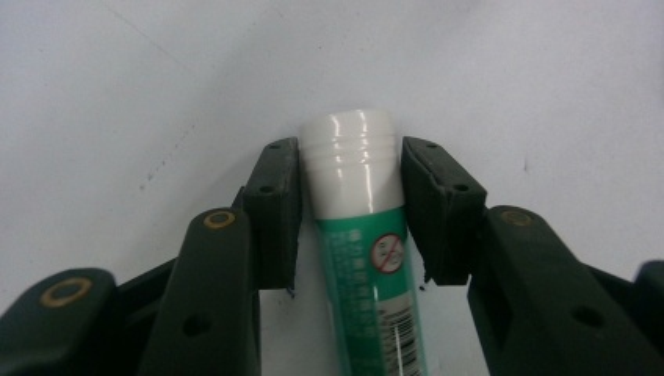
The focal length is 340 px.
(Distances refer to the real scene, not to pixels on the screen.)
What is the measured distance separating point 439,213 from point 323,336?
0.062 metres

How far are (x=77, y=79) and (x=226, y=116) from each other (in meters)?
0.047

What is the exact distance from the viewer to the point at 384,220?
89mm

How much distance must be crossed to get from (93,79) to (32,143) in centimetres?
2.8

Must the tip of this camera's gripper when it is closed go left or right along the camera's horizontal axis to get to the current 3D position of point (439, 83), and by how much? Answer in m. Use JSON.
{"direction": "right", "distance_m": 0.029}

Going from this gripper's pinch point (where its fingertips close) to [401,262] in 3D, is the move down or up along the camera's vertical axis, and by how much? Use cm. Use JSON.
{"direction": "down", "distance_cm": 2.4}

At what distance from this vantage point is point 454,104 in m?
0.108

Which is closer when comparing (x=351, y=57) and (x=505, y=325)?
(x=505, y=325)

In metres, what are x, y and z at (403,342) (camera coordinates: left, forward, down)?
(-0.019, 0.091, 0.041)

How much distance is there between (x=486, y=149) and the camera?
109 mm

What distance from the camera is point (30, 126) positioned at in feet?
0.343

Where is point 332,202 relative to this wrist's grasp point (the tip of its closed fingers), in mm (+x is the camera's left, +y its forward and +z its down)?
(5, -15, 9)

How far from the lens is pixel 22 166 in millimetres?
105

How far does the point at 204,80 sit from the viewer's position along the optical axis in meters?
0.106

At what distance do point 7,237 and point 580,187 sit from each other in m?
0.185

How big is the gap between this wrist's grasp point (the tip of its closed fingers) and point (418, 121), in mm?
28

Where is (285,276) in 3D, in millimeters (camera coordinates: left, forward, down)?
(10, 76, 20)

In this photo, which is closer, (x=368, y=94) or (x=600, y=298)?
(x=600, y=298)

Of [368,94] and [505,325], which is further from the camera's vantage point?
[368,94]

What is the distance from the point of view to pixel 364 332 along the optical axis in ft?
0.298

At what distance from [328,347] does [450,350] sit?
0.041 m

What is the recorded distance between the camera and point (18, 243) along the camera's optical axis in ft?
0.349

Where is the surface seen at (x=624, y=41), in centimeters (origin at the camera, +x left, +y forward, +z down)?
(-9.4, 10.9, -4.7)

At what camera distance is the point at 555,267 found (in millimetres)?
60

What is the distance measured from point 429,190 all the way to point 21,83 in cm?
12.5
